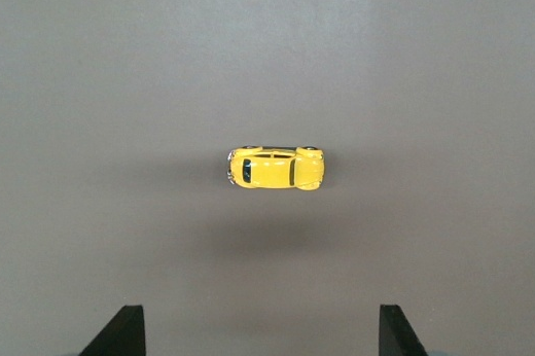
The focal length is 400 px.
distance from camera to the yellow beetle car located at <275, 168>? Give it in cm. 43.2
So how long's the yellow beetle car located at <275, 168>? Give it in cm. 10.6
